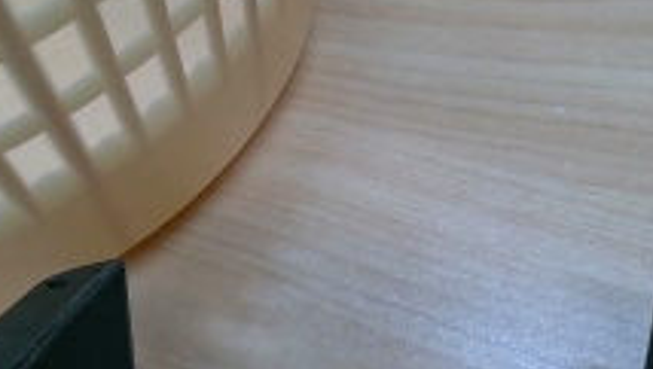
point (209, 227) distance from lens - 132 mm
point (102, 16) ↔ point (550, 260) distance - 85 mm
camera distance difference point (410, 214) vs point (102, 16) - 40 mm
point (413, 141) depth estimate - 141 mm
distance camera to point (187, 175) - 124 mm
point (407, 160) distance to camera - 138 mm
